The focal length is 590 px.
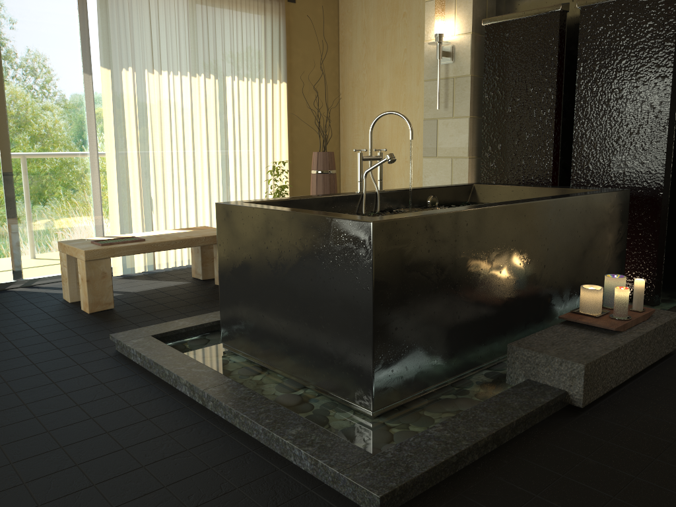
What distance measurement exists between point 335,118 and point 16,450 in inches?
182

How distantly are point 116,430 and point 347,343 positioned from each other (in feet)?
2.93

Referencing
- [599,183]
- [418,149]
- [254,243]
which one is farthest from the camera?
[418,149]

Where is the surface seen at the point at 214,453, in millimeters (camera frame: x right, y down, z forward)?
(-410, 697, 1950)

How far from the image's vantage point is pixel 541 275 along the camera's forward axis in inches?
112

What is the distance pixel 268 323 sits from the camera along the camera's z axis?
259 centimetres

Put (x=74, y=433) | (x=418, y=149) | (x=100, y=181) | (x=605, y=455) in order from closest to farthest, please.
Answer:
(x=605, y=455) < (x=74, y=433) < (x=100, y=181) < (x=418, y=149)

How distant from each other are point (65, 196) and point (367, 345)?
3.35m

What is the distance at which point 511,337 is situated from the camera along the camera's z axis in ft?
8.94

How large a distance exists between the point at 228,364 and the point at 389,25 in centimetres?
387

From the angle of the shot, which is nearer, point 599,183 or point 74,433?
point 74,433

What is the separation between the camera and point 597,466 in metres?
1.85

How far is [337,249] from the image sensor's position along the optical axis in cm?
218

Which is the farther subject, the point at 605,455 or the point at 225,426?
the point at 225,426

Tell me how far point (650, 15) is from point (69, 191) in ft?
13.8

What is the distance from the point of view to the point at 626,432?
2071 millimetres

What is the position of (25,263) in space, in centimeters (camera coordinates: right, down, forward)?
(-234, 14, 439)

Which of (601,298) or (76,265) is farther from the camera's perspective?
(76,265)

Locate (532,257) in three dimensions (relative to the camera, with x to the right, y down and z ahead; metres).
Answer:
(0.92, 0.06, 2.77)

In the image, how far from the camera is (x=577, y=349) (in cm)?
233

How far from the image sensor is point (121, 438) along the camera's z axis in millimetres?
2059

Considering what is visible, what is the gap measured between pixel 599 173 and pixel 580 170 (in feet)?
0.41

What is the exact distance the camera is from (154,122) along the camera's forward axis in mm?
4709
